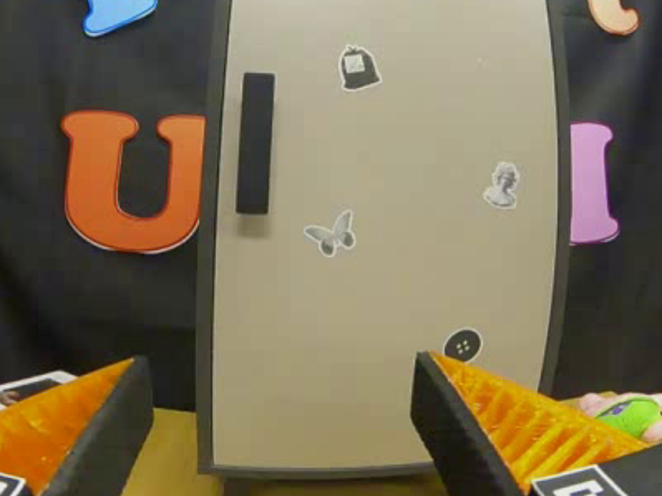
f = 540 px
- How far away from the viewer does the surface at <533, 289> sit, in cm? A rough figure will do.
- 52 centimetres
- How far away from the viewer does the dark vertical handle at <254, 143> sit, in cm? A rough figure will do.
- 47 centimetres
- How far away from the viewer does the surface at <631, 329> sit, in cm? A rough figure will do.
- 103 centimetres
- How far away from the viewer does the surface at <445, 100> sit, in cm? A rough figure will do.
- 49 centimetres
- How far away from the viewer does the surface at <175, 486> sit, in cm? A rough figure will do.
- 66 centimetres
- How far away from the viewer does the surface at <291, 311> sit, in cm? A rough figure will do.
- 51 centimetres
